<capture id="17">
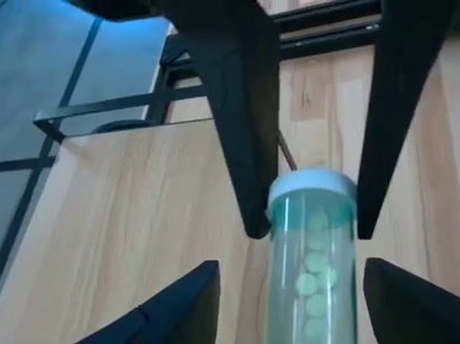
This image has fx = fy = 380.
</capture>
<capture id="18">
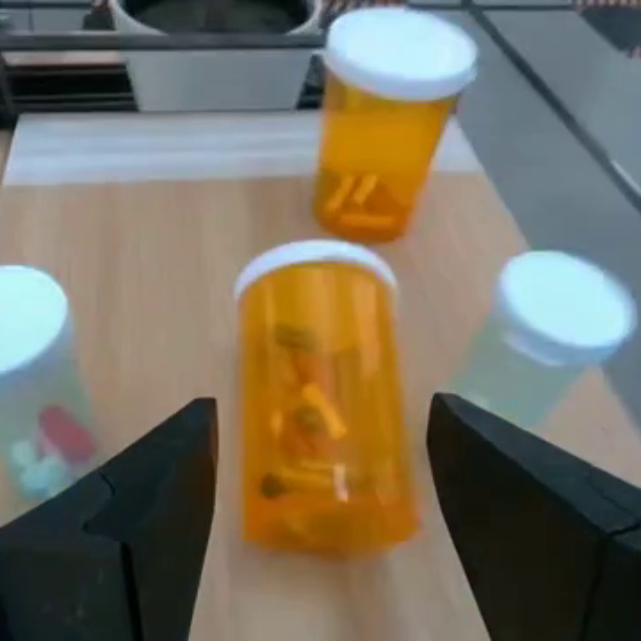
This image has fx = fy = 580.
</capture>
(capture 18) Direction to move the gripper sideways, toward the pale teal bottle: right.
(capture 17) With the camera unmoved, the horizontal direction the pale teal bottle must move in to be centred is left.
